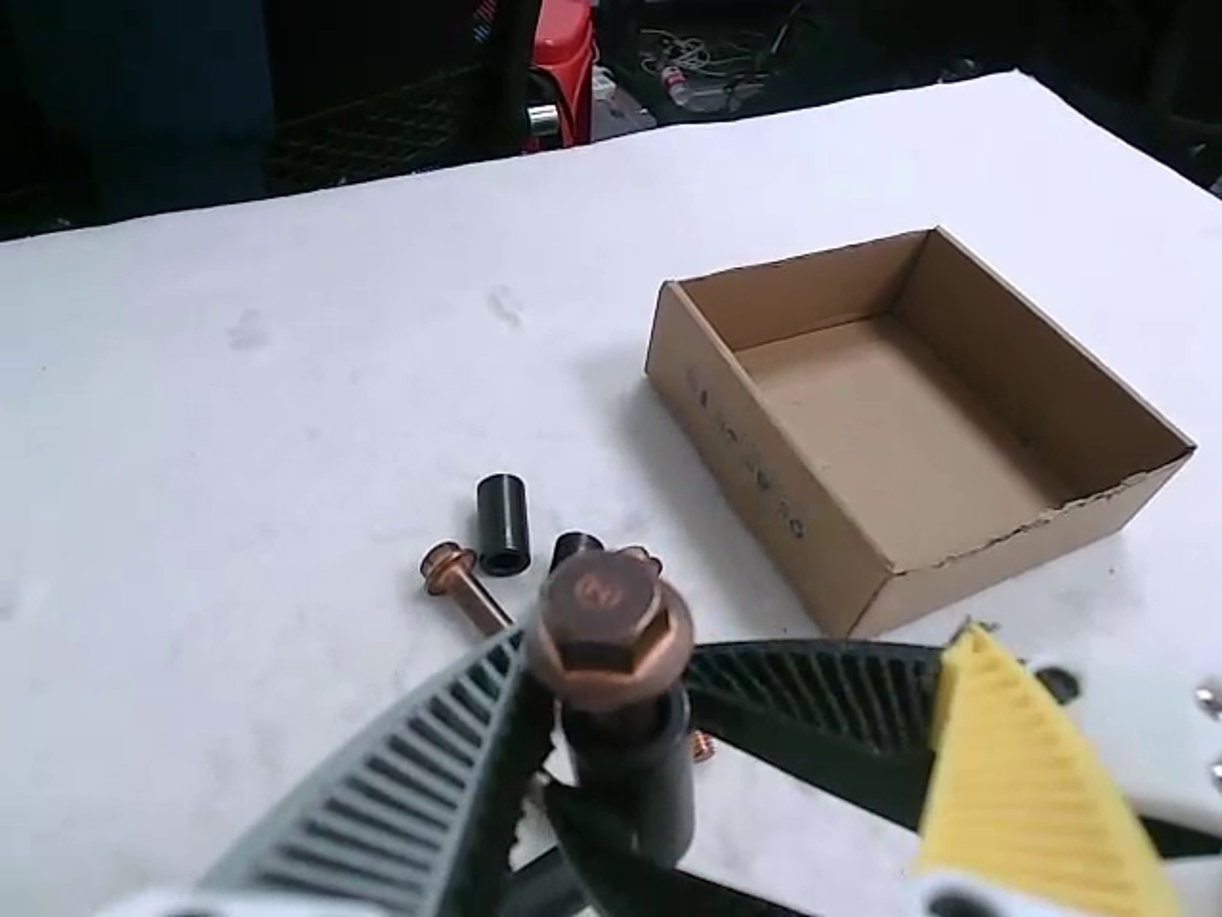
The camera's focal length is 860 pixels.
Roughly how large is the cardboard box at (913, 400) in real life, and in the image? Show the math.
True size ≈ 18.2 cm
Edge pixels: (815, 252), (1027, 570)
Size in pixels = sqrt((1027 - 815)^2 + (570 - 252)^2) = 382 px
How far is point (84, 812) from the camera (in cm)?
27.7
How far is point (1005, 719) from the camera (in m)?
0.109
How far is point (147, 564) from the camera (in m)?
0.339
